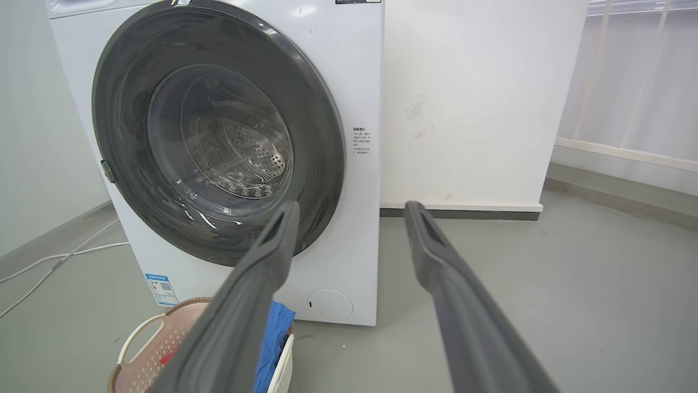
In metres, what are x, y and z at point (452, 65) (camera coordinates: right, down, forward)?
(0.368, -0.447, 0.930)

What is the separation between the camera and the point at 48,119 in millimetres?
1030

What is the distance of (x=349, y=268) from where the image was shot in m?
0.600

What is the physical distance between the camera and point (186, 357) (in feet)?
0.182

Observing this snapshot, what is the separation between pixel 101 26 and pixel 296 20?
0.354 meters

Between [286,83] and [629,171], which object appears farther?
[629,171]

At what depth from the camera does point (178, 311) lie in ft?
1.934

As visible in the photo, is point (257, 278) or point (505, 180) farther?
point (505, 180)

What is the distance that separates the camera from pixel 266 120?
1.681ft

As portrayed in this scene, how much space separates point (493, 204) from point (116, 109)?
4.036 ft

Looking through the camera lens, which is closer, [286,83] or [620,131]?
[286,83]

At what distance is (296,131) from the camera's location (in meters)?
0.456

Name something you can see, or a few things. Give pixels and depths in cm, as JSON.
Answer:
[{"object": "door", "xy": [217, 136], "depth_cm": 55.3}]

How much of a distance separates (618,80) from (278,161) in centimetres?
162.3

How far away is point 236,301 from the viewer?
0.227 feet

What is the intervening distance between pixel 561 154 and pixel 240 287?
1863mm

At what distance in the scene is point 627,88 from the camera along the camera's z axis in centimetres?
119.0

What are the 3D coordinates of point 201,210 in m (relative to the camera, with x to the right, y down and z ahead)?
(-0.313, 0.035, 0.584)
